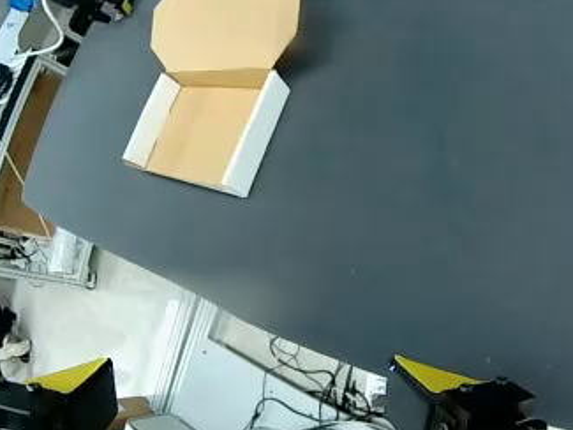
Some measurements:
(1) Please compute the straight-line distance between the spot at pixel (119, 134) and the spot at pixel (64, 268). Report lengths in centimetres. Tell me briefly.
Solution: It's about 128.8 cm.
(2) What depth does the camera see the spot at pixel (119, 134) at? Report lengths in centimetres. Tell me briefly.
Solution: Maybe 56.7 cm.
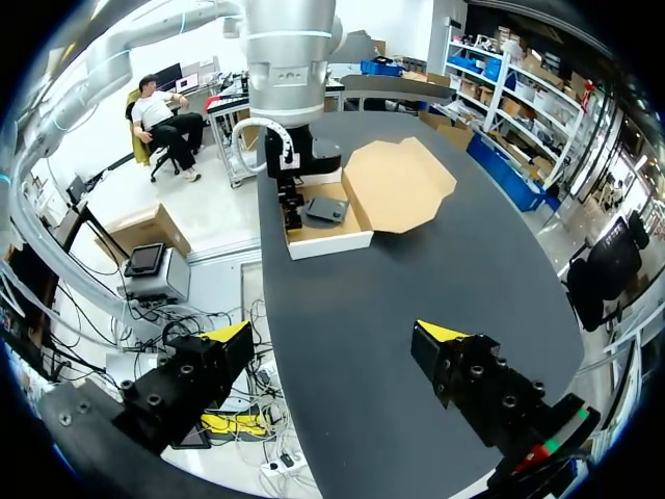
(3) Please compute the straight-line distance between the spot at pixel (293, 323) and the spot at pixel (452, 250). Report lengths in centimetres. Tell me briefly.
Solution: It's about 32.8 cm.
(4) What depth does the camera see the spot at pixel (476, 169) at? Report lengths in centimetres. Tell me briefly.
Solution: Maybe 59.3 cm.
